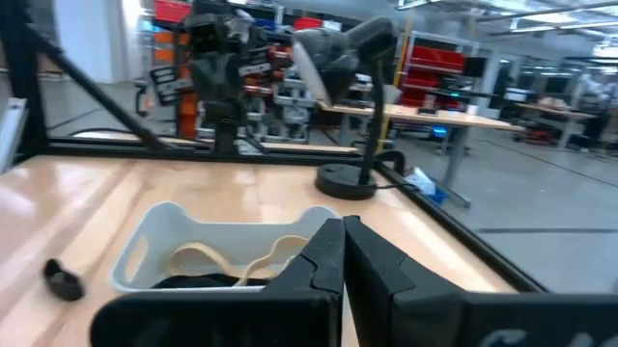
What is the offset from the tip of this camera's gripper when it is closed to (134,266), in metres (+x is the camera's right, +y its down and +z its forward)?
(-0.179, 0.070, 0.188)

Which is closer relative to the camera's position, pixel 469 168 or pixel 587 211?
pixel 587 211

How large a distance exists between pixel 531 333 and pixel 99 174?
647 millimetres

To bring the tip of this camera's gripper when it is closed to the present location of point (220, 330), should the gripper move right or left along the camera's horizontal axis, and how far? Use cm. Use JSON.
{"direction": "left", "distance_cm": 2.1}

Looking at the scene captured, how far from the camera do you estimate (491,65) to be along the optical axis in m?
4.969

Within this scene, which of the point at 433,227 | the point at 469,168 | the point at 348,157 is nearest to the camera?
the point at 433,227

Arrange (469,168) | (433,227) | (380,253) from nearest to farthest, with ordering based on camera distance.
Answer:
1. (380,253)
2. (433,227)
3. (469,168)

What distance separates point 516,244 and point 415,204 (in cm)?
214.3

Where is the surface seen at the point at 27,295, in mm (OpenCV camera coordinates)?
(-263, 112, 287)

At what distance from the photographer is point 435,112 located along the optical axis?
2697 millimetres

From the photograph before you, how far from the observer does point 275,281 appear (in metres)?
0.064

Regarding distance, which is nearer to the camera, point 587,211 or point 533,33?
point 587,211

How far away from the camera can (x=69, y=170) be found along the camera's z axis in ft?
1.809

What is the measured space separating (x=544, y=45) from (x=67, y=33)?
690.0 cm

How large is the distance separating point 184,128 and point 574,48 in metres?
5.695

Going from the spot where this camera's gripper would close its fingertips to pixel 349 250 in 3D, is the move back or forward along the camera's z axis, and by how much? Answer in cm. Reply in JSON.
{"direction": "back", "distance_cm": 2.4}

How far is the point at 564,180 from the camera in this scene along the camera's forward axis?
12.974 ft

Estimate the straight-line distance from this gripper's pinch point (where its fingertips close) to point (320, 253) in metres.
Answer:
0.035

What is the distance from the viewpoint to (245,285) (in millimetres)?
319

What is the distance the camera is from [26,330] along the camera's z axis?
255 millimetres

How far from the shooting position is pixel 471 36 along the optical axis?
191.99 inches

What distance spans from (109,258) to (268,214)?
218 millimetres

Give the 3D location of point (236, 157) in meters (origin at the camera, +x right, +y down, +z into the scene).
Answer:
(-0.164, -0.038, 0.687)

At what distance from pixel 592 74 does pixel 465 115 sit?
346.8 centimetres

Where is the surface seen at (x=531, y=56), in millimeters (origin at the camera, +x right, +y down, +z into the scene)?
(3464, -1859, 4857)

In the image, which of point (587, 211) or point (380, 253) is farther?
point (587, 211)

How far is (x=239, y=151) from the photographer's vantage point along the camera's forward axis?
0.700 m
